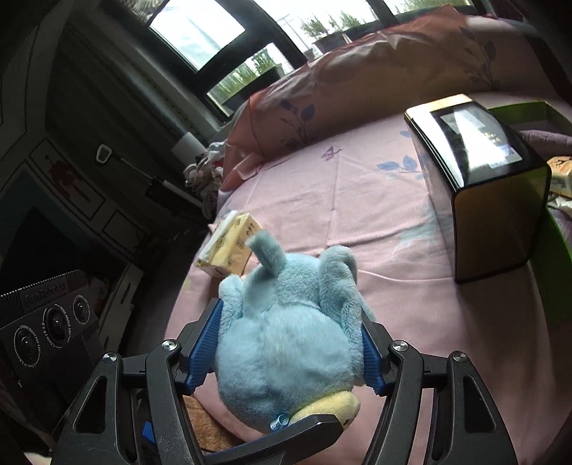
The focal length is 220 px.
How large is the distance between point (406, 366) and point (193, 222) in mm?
1594

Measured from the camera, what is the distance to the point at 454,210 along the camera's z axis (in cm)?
10.9

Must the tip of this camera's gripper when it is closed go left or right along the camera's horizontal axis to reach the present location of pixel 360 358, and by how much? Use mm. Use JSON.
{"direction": "right", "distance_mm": 33}

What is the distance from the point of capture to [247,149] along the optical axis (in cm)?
69.1

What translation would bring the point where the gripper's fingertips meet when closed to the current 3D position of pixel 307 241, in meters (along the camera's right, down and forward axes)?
(0.036, -0.041, 0.219)

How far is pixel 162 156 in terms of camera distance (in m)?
1.363

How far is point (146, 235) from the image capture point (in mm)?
2183

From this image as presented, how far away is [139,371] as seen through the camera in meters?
0.061

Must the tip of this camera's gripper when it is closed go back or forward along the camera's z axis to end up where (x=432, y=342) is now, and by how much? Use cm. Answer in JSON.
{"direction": "forward", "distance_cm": 2.5}

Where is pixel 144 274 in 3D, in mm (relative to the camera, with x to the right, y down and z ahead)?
(-1434, 307, 1930)

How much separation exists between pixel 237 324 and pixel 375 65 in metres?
0.628

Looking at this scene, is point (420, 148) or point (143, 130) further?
point (143, 130)

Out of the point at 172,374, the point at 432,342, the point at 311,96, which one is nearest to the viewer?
the point at 172,374

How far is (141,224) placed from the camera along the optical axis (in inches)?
84.37

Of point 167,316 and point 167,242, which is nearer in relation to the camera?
point 167,316

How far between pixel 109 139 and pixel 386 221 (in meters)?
2.061

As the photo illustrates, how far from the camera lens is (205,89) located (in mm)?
1136

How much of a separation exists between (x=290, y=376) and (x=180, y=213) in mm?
1519

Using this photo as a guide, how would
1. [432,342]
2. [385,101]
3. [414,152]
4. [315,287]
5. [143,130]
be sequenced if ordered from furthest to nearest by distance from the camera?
1. [143,130]
2. [385,101]
3. [414,152]
4. [432,342]
5. [315,287]

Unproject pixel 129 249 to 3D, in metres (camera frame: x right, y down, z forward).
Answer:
(-1.700, 0.050, 2.000)

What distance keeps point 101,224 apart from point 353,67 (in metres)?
2.534

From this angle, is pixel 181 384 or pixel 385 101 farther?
pixel 385 101

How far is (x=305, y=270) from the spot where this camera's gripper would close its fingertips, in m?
0.031

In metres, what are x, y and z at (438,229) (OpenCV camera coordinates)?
(0.184, -0.018, 0.216)

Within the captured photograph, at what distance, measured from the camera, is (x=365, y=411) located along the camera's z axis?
14.9cm

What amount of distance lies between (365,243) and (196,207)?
4.623 feet

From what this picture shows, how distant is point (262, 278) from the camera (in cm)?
11.4
